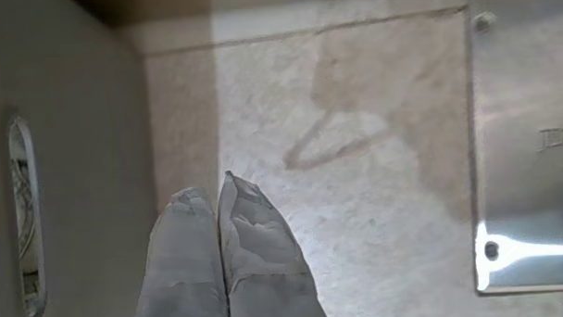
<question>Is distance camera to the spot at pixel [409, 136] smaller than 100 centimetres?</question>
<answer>Yes</answer>
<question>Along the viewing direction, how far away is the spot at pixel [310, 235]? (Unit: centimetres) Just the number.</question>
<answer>49.2</answer>
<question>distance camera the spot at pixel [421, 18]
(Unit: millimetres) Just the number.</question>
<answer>488</answer>
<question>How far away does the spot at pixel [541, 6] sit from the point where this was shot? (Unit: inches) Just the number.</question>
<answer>19.0</answer>
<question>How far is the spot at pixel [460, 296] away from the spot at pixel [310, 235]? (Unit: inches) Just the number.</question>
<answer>4.9</answer>
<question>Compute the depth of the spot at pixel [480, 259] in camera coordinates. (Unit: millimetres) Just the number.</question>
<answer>484</answer>
